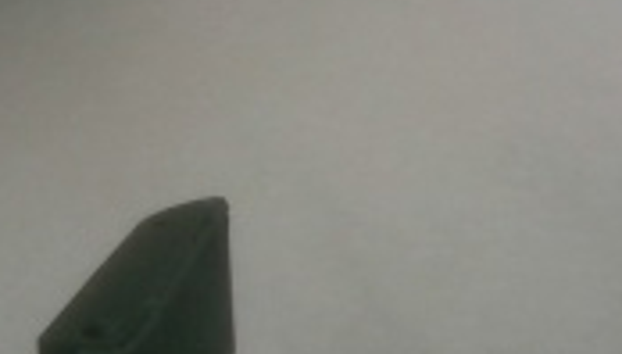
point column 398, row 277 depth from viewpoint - 16 centimeters
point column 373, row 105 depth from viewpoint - 19 centimeters
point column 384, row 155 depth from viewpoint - 18 centimeters
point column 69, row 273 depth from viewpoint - 17 centimeters
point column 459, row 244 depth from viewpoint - 16 centimeters
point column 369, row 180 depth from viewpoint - 17 centimeters
